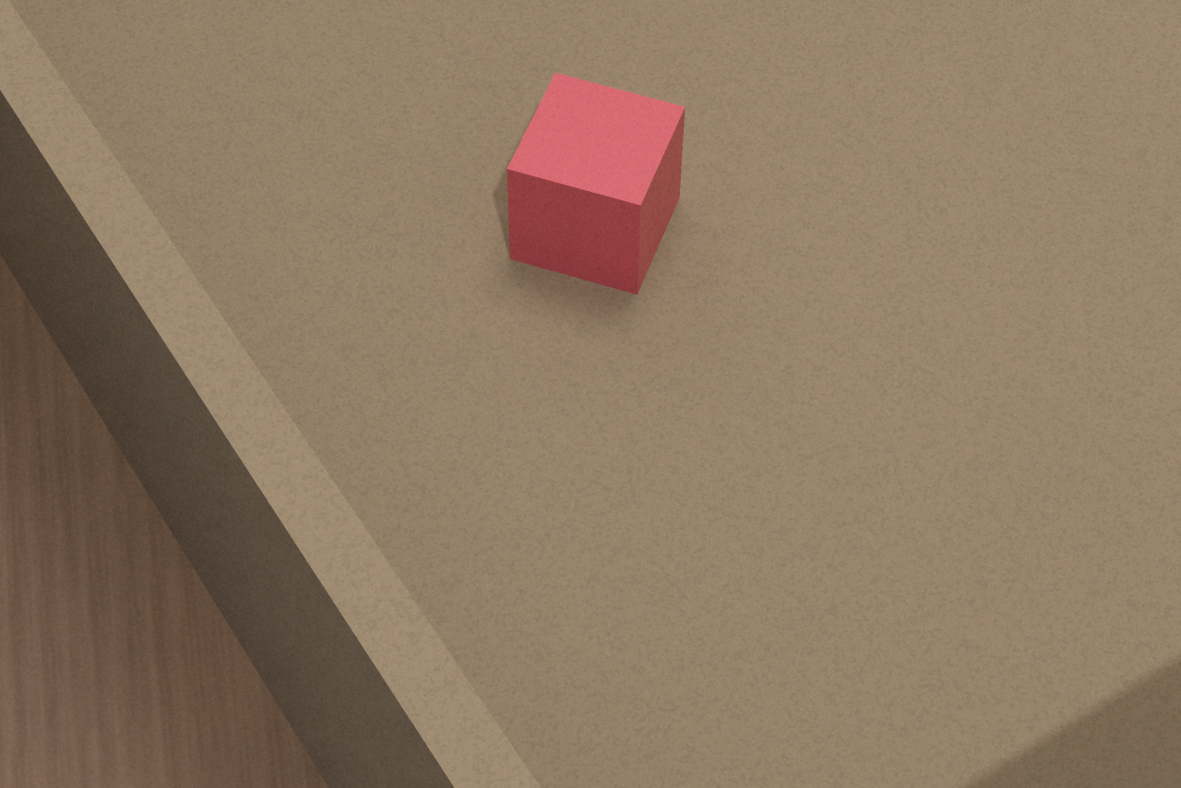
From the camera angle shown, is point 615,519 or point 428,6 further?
point 428,6

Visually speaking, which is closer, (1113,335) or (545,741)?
(545,741)

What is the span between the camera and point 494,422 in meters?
0.385

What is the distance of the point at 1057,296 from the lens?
0.402 metres

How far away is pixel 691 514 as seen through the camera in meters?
0.374

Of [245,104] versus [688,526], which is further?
[245,104]

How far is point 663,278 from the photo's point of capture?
404 mm

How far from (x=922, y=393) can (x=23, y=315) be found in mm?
157

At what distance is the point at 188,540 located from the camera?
0.362 meters

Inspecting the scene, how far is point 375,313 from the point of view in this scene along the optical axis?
0.399 meters

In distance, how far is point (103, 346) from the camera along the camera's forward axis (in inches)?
13.83

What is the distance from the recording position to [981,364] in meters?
0.393

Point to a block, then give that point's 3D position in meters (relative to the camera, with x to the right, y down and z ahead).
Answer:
[595,183], at (0.001, -0.035, 0.385)

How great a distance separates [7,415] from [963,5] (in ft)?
0.645

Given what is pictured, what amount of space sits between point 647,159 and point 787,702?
0.316 ft

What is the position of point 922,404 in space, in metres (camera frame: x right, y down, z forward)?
(0.056, 0.002, 0.388)

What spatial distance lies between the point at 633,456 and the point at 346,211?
7.4 cm

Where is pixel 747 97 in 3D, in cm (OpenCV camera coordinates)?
(3.0, -5.6, 43.0)
